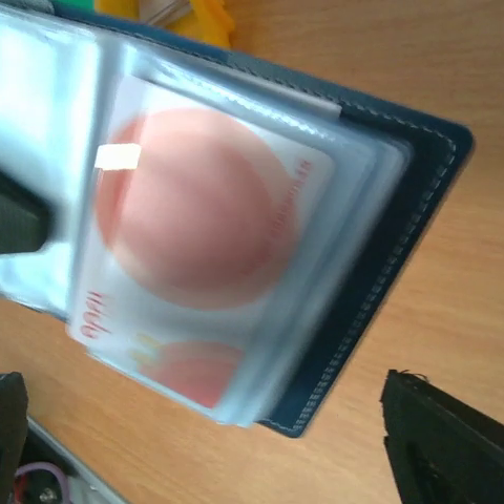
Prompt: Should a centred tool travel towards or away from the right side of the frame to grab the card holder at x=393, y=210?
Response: Towards.

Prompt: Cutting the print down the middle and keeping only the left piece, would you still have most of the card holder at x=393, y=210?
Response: No.

